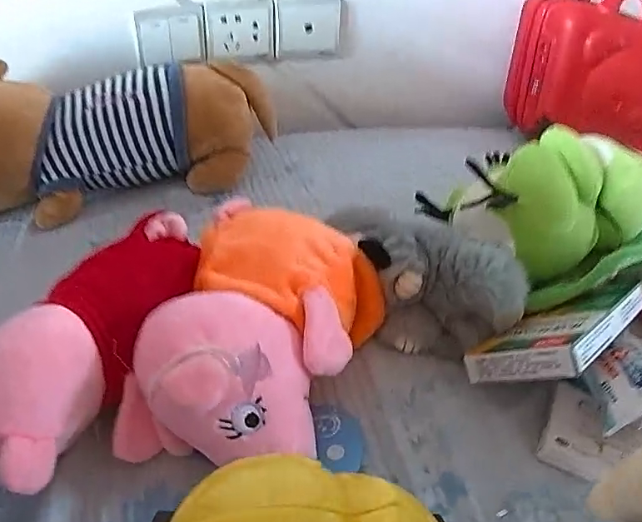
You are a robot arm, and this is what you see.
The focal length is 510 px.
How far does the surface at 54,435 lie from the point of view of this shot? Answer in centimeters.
about 21.9 centimeters
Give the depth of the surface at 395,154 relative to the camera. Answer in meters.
about 0.617 meters
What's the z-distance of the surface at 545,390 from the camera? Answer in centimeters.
about 33.9 centimeters
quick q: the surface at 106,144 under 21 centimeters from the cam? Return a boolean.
false
